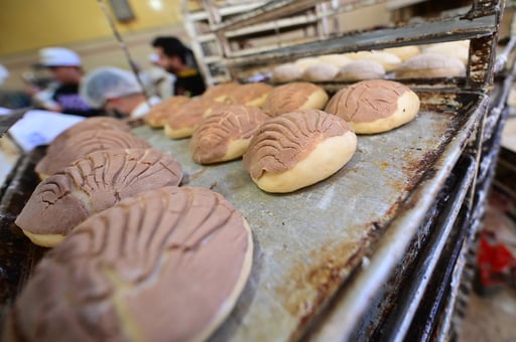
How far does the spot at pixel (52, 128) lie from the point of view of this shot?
It's about 79.0 cm away.
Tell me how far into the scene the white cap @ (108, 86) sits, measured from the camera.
Roughly 116.5 cm from the viewpoint.
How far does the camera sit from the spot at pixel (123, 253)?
Close to 33.8 cm.
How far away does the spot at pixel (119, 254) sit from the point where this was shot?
I'd estimate 33.8 cm.
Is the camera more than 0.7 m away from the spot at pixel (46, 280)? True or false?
False
